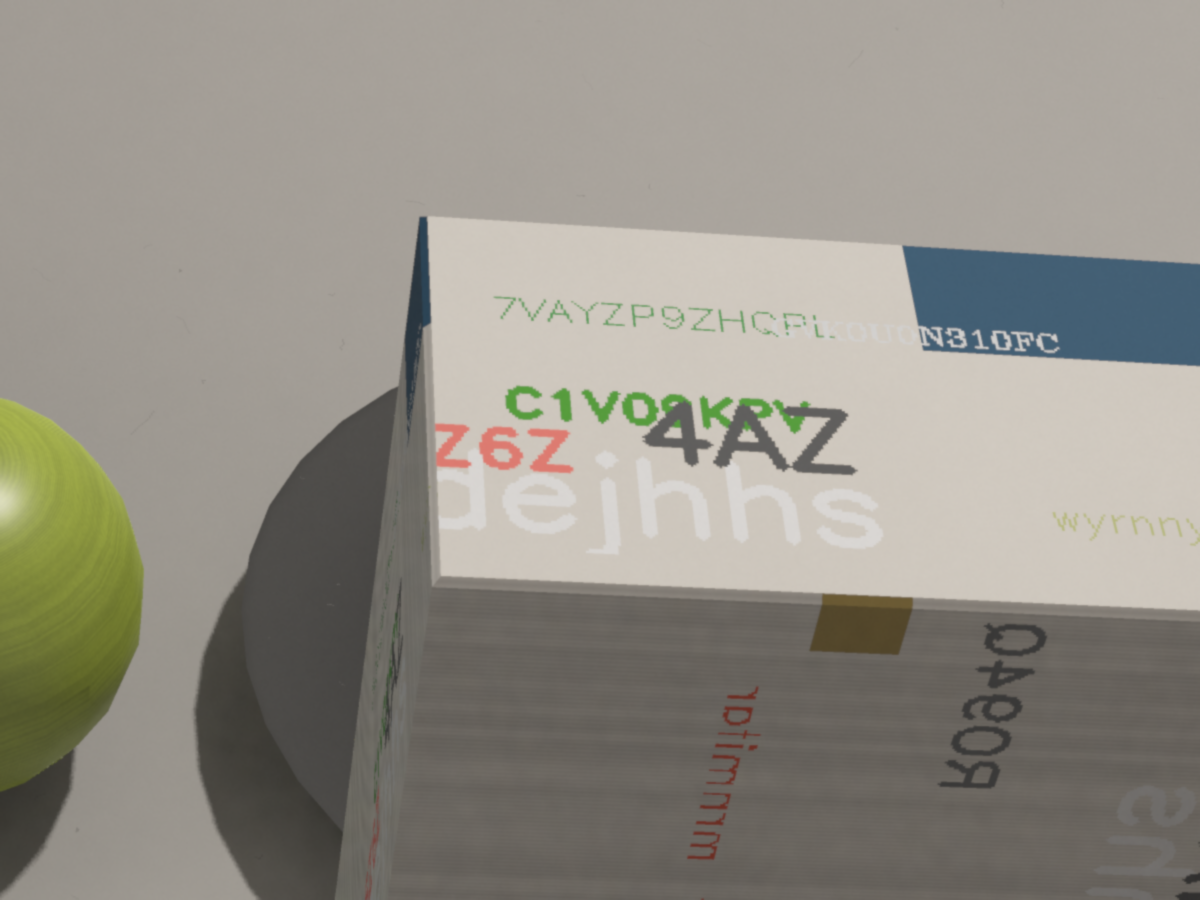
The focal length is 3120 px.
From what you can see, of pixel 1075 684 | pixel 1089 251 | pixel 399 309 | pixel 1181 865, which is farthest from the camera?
pixel 1089 251

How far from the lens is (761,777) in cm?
32.5

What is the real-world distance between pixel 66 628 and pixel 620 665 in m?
0.290

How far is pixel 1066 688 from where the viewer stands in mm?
318

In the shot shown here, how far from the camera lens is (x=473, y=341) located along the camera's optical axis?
325mm

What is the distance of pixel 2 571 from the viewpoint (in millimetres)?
574

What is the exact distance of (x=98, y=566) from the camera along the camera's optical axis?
59.0 centimetres

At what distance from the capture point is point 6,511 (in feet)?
1.899

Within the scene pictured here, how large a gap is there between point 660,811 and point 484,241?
0.064 meters

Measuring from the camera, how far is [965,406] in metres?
0.329

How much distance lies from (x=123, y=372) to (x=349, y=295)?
0.060m

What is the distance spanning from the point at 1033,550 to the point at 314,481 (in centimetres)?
37.0

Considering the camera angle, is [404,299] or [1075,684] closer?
[1075,684]

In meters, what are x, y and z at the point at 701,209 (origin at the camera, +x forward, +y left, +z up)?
(0.783, -0.025, 0.060)

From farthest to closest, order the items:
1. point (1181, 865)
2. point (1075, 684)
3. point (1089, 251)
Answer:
point (1089, 251)
point (1181, 865)
point (1075, 684)

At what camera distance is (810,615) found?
0.307 meters

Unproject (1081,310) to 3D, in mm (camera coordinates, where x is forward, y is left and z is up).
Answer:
(342, -53, 15)

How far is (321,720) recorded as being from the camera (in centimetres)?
62.7

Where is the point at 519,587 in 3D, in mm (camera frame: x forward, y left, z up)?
(302, 8, -13)

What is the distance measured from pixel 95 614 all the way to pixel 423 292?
0.273 meters

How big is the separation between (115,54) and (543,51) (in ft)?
0.366

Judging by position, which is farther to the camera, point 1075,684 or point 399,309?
point 399,309

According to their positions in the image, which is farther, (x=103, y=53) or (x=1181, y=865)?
(x=103, y=53)
